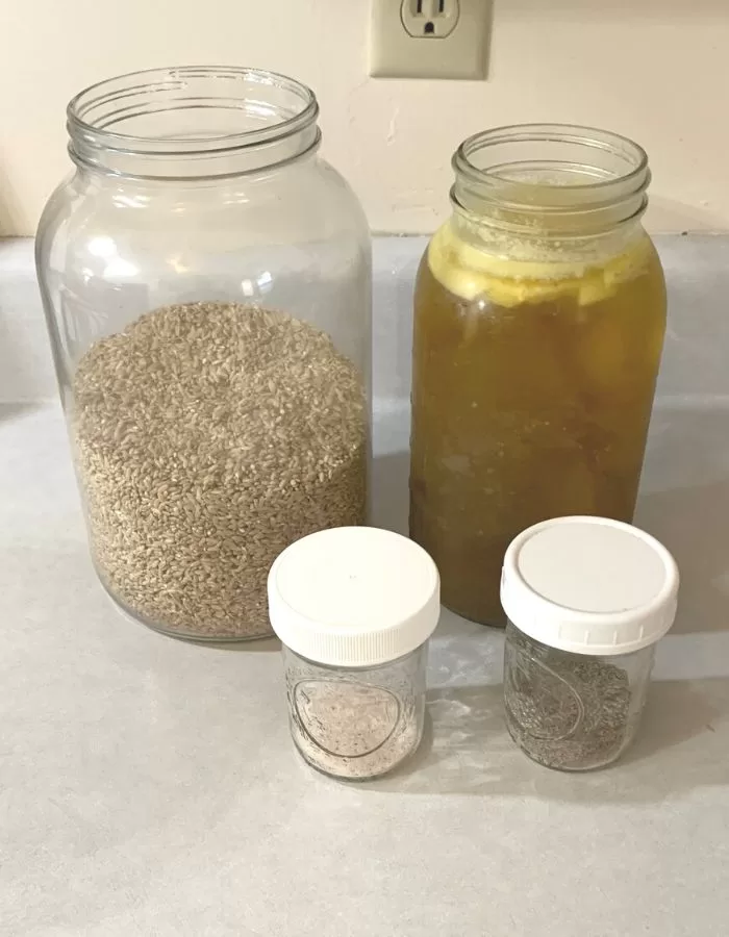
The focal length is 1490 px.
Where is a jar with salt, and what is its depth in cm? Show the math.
Location: (354, 646)
Edge pixels: (352, 527), (358, 779)
Size in the image = sqrt((358 - 352)**2 + (779 - 527)**2) = 252 px
Physical size ~ 10.6 cm
Distance from the camera = focal length * physical size / size in the image = 1490 * 10.6 / 252 = 62.7 cm
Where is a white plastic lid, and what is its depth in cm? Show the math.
Location: (588, 586)
Edge pixels: (503, 574), (676, 599)
Size in the image = sqrt((676 - 503)**2 + (599 - 574)**2) = 175 px
Physical size ~ 7.1 cm
Distance from the camera = focal length * physical size / size in the image = 1490 * 7.1 / 175 = 60.5 cm
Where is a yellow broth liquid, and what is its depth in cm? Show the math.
Location: (526, 412)
Edge pixels: (442, 593), (642, 237)
Size in the image = sqrt((642 - 442)**2 + (593 - 237)**2) = 408 px
Physical size ~ 18.1 cm
Distance from the camera = focal length * physical size / size in the image = 1490 * 18.1 / 408 = 66.1 cm
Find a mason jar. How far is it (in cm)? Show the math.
Location: (207, 338)
Edge pixels: (199, 68), (216, 638)
Size in the image = sqrt((216 - 199)**2 + (638 - 68)**2) = 570 px
Physical size ~ 25.9 cm
Distance from the camera = focal length * physical size / size in the image = 1490 * 25.9 / 570 = 67.7 cm
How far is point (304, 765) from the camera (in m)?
0.645
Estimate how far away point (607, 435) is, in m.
0.664
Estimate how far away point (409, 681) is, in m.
0.640
